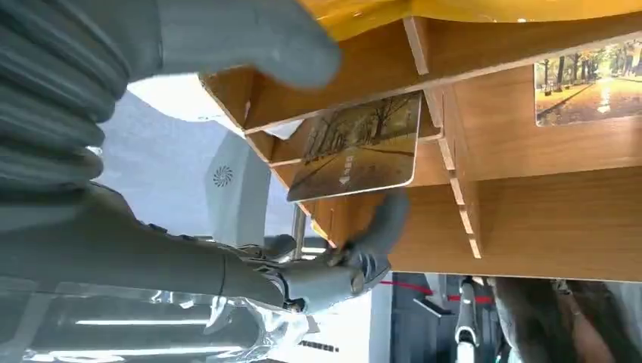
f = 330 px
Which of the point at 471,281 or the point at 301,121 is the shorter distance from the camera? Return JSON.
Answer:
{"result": "point at 301,121"}
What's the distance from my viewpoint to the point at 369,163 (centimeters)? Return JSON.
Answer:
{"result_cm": 12.2}
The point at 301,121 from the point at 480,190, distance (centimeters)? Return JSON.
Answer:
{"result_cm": 12.6}
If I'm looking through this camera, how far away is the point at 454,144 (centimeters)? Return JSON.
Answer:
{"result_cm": 15.6}
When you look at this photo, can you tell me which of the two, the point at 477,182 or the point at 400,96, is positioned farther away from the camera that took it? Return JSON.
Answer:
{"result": "point at 477,182"}
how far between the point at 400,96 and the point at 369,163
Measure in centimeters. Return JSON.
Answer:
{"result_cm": 3.5}
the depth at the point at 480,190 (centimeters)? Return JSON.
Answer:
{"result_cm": 21.2}
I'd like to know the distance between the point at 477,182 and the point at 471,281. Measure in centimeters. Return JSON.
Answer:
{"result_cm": 196.7}
